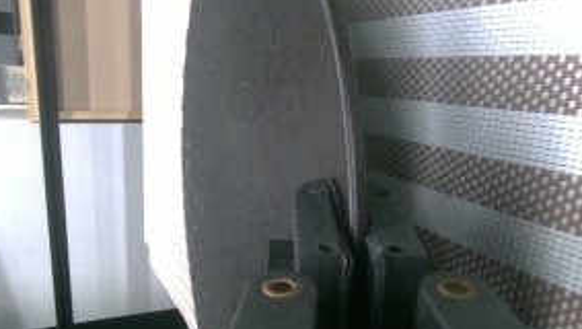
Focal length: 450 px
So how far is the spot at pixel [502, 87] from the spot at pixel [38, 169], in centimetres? 142.9
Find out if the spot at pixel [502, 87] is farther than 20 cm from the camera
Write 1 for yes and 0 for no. 0
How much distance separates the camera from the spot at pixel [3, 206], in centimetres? 126.3
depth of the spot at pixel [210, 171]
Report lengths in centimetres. 23.4
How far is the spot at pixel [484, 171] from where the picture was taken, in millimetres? 103
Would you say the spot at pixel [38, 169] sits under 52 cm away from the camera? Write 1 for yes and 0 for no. 0
